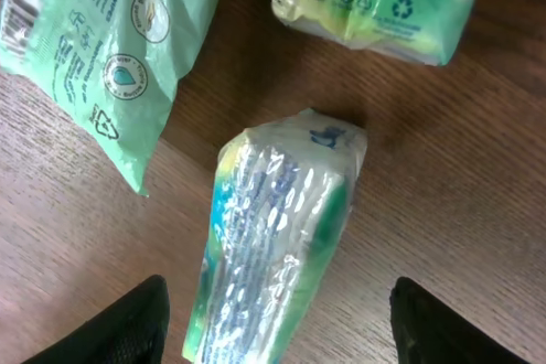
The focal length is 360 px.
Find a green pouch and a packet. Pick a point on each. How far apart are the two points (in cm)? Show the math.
Green pouch: at (100, 28), depth ~ 10.8 cm
Packet: at (389, 10), depth ~ 8.8 cm
Gap across the image ~ 8.1 cm
Depth gap = 10.8 - 8.8 = 2.0 cm
Total distance = sqrt(gap across the image**2 + depth gap**2) = sqrt(8.1**2 + 2.0**2) = 8.3 cm
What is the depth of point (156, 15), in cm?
10.3
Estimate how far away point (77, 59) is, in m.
0.113
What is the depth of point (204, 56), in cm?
13.2
